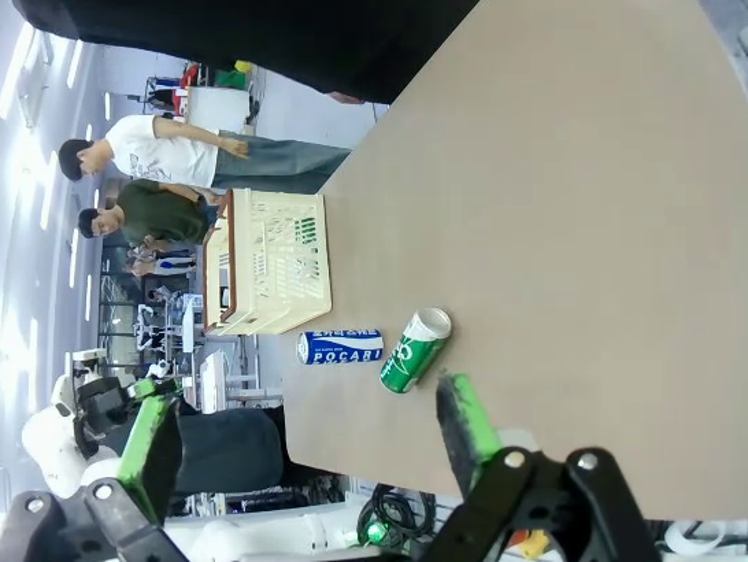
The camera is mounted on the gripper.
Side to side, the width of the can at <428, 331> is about 0.05 m.
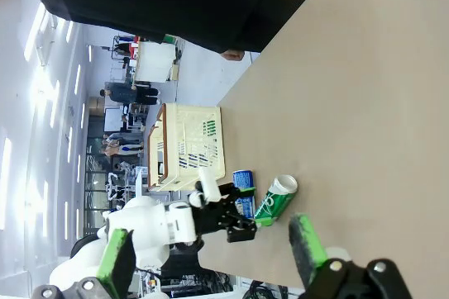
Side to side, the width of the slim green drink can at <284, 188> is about 0.05 m.
